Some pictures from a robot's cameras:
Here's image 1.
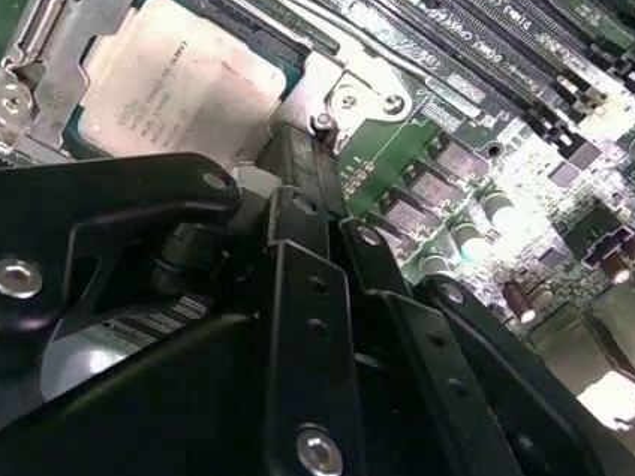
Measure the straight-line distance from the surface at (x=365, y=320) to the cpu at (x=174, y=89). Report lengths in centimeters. ~7cm
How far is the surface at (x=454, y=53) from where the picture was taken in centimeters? ~15cm
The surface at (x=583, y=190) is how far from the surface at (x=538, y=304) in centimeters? ~4cm
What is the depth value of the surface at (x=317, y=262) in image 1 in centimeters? ~10cm
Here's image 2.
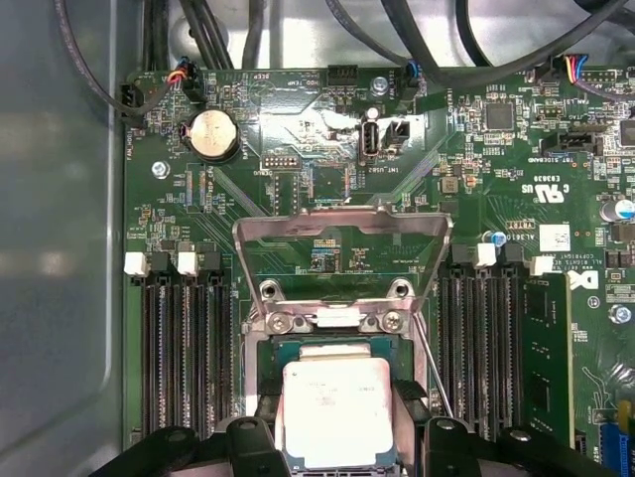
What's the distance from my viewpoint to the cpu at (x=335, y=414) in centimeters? ~15cm
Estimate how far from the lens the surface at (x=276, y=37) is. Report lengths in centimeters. ~19cm
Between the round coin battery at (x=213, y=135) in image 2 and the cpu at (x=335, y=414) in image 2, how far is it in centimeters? ~12cm
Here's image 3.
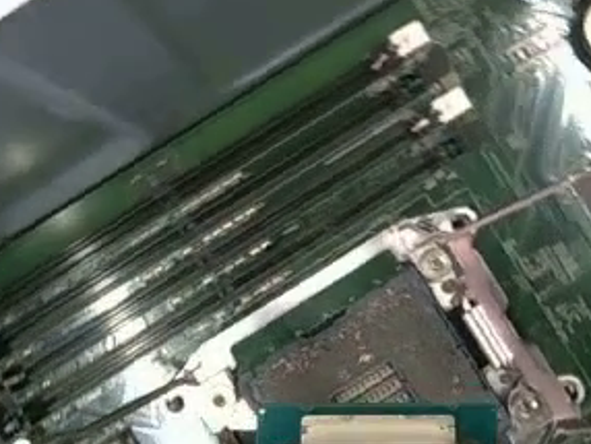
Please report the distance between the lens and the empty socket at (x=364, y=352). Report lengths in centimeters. ~23cm
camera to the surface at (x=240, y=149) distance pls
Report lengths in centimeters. ~23cm
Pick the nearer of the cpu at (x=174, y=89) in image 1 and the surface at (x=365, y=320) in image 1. The surface at (x=365, y=320) in image 1
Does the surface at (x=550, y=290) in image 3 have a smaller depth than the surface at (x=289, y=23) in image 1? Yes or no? No
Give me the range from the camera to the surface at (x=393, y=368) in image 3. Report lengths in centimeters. ~23cm
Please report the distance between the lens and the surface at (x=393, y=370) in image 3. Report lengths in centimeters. ~23cm
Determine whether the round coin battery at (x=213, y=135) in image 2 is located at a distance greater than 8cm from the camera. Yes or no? Yes
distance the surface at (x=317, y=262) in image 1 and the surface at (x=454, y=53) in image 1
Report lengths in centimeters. ~8cm
